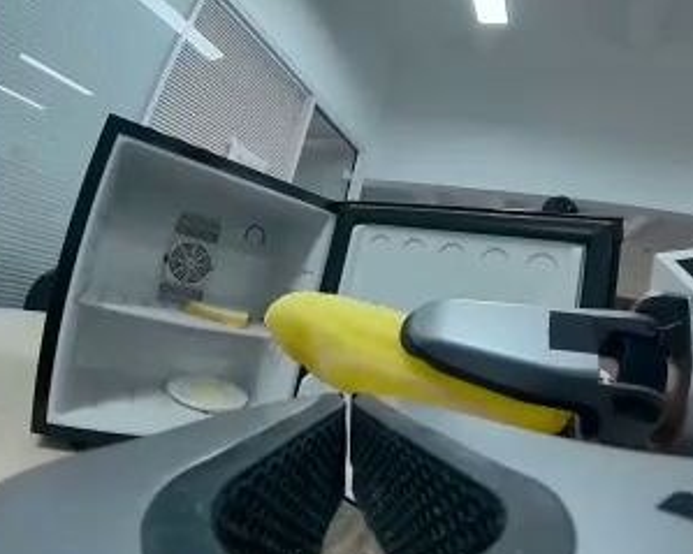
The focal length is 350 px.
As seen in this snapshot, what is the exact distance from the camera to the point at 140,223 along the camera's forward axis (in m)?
0.601

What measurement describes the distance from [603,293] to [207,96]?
6.038 ft

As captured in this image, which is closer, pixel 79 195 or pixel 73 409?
pixel 79 195

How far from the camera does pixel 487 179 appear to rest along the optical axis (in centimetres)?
270.7

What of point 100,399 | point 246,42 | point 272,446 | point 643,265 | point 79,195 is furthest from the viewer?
point 643,265

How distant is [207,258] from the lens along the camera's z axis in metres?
0.683

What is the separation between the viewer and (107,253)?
1.882ft

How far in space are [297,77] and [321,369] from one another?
93.12 inches

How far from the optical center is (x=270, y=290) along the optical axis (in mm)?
732

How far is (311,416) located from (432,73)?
3.510 meters

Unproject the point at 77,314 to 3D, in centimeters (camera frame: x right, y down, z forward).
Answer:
(-38.5, 6.6, 43.7)

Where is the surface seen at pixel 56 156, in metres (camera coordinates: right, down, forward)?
(-1.107, -0.418, 1.045)

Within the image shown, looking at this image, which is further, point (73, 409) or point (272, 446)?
point (73, 409)

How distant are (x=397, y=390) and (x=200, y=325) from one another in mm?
460

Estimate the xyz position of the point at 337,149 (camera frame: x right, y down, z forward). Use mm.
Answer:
(-78, -1073, 2811)

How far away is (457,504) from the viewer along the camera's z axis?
0.231 ft

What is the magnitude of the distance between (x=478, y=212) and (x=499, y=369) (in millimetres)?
355

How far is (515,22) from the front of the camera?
7.396ft

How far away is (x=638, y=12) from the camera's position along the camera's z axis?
1714 mm

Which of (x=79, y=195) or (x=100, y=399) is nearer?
(x=79, y=195)

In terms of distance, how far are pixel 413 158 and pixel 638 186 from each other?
1.907m

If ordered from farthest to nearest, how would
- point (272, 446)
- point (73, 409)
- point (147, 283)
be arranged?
point (147, 283) > point (73, 409) > point (272, 446)

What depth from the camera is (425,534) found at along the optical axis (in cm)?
7.9
